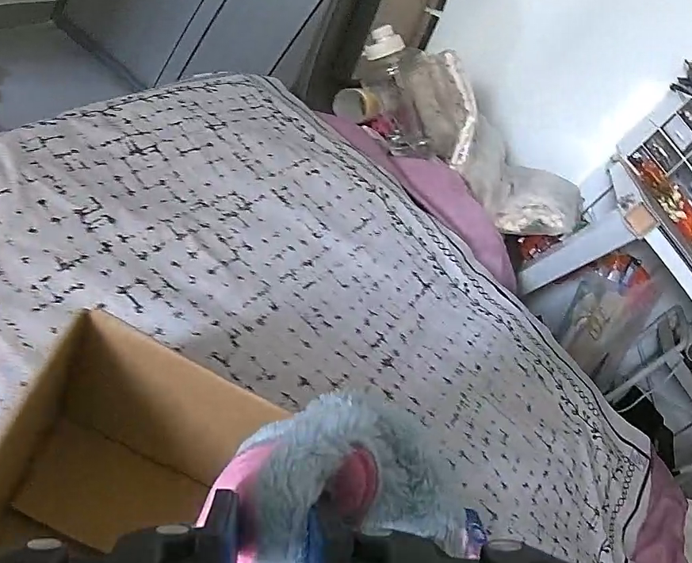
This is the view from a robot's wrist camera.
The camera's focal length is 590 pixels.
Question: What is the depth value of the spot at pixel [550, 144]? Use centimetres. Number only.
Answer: 115.3

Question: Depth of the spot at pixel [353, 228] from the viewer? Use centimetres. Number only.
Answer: 64.4

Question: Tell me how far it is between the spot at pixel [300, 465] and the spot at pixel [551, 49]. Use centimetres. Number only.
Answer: 116.3

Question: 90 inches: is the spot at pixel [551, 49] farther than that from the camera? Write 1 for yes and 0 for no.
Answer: 0

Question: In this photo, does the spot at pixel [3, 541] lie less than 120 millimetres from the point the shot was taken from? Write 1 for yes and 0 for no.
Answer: 0

